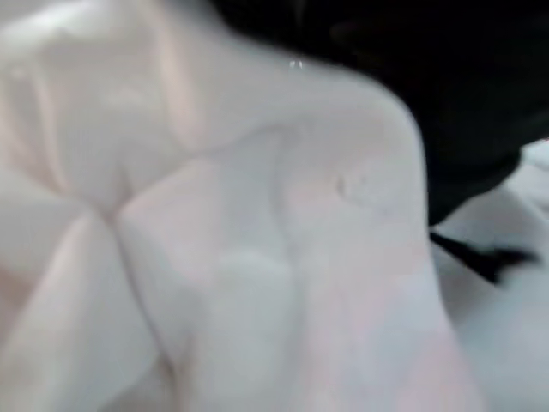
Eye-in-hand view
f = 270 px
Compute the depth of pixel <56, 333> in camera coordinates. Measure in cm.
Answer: 8.6 cm
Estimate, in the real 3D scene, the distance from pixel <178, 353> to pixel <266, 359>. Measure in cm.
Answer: 3.0 cm
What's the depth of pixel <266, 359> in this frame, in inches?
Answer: 3.5 in
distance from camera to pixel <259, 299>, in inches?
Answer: 3.7 in
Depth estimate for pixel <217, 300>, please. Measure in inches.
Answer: 3.6 in
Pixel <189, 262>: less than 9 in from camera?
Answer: yep
